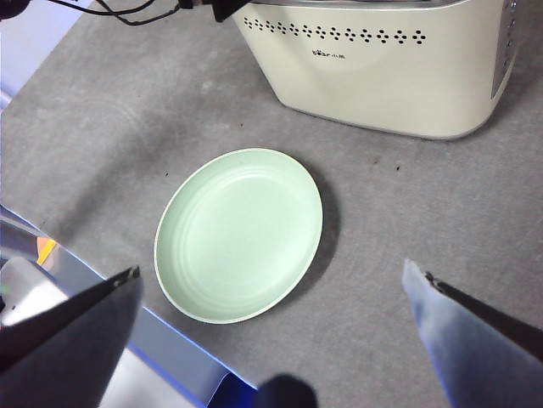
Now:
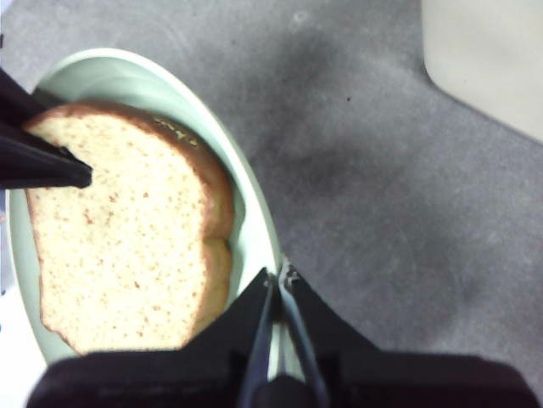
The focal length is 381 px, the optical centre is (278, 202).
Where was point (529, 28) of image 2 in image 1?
[293, 59]
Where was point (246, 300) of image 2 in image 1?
on the gripper
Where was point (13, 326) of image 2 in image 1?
hidden
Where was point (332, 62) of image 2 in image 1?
[229, 106]
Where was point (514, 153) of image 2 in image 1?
[332, 132]
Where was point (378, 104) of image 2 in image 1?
[258, 124]
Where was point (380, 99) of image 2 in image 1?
[259, 120]
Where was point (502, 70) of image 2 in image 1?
[300, 85]
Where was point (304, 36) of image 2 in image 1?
[210, 95]
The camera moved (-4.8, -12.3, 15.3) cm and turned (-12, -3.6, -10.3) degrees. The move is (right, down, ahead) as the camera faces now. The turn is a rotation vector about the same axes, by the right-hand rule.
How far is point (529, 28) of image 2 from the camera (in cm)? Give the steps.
Match in image 1: (293, 59)
Lens distortion: small
With the camera's turn undone = (293, 59) rotated by (12, 3.6, 10.3) degrees = (356, -34)
Shift in x = 356 - 529 = -173 px
Pixels from centre = 356 - 278 = 78 px
Depth = (focal length * move right - pixels from centre * move ahead) / shift = (381 * (-4.8) - 78 * 15.3) / (-173) = (-1828.8 - 1193.4) / (-173) = -3022.2 / (-173) = 17.5 cm
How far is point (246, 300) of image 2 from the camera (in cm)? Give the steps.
Match in image 1: it moves with the camera, so can't triangulate
Estimated depth ~ 10.3 cm
